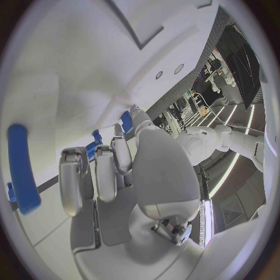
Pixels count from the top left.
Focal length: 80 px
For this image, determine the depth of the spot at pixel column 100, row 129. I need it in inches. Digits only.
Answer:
5.3
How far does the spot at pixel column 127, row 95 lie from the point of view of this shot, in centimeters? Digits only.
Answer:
10.3
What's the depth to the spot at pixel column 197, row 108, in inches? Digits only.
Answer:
120.8
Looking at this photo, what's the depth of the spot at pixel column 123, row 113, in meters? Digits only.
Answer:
0.140
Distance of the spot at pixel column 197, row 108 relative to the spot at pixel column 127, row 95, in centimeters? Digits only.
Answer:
430.4
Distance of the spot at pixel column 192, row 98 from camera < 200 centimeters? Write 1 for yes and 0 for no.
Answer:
0
